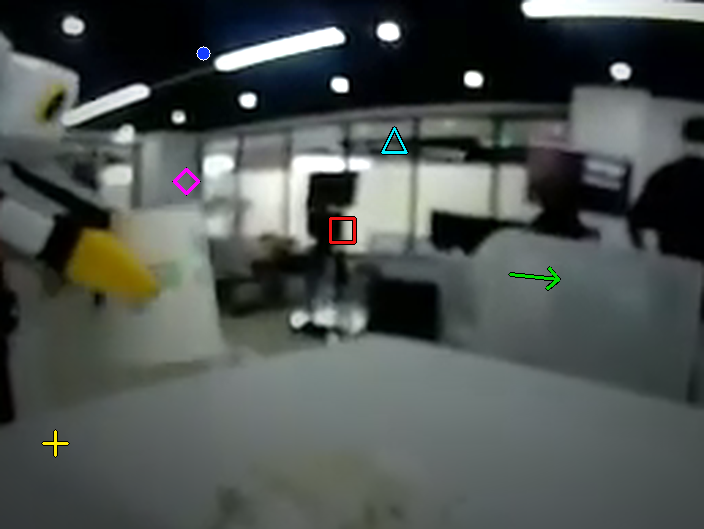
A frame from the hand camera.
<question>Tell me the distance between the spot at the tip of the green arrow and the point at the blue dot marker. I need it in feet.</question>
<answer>15.9</answer>
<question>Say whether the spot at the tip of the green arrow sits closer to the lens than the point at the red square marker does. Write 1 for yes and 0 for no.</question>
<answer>1</answer>
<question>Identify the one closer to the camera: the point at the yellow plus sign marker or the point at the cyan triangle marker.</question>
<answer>point at the yellow plus sign marker</answer>
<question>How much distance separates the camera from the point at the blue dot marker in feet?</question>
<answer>16.8</answer>
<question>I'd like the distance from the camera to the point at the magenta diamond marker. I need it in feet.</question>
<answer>19.3</answer>
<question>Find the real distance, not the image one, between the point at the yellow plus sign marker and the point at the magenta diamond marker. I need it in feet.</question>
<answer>18.3</answer>
